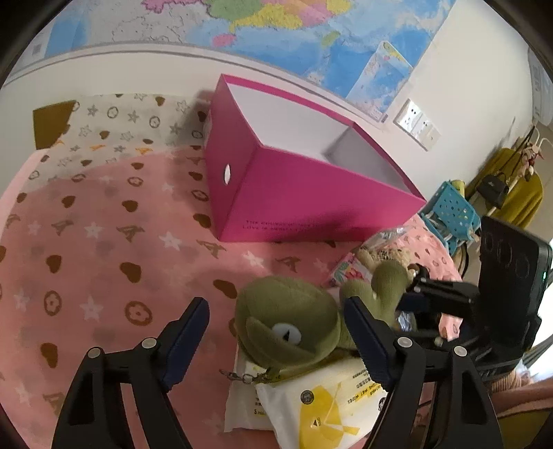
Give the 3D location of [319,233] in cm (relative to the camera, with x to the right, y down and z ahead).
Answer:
(4.9, -1.0, 24.3)

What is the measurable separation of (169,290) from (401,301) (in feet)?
0.617

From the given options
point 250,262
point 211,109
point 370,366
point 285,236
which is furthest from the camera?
point 211,109

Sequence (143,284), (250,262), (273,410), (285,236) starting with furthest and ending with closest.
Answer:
(285,236) → (250,262) → (143,284) → (273,410)

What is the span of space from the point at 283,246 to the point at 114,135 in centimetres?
30.3

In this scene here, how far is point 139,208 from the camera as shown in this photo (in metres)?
0.177

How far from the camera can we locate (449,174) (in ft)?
2.331

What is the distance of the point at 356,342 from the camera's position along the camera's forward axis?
92mm

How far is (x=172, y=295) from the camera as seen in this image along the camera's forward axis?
14.4 cm

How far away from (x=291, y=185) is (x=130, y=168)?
0.655 ft

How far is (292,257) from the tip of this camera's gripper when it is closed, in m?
0.098

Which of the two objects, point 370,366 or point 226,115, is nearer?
point 370,366

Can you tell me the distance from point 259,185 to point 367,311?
111 millimetres

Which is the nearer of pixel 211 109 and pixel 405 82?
pixel 211 109

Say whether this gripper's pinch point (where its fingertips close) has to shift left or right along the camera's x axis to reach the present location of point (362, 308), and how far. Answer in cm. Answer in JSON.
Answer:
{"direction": "right", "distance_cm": 4.2}

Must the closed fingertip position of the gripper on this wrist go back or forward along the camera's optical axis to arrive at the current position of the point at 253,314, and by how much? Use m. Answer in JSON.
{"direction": "back", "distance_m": 0.025}

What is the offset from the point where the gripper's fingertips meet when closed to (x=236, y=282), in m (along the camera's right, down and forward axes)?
(-0.034, -0.001, 0.046)

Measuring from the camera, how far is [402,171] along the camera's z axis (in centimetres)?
30.6

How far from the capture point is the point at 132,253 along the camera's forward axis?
14.7 cm

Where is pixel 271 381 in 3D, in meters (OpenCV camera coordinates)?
(-0.004, 0.090, 0.117)

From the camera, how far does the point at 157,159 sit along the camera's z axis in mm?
234

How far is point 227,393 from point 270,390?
0.099 ft

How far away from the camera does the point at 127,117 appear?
0.228m

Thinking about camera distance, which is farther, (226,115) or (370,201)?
(370,201)

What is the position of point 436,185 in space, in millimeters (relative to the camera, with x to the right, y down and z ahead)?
(725, -261, 750)

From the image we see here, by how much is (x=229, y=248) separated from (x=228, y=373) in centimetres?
11.2

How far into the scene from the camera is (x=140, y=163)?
215 mm
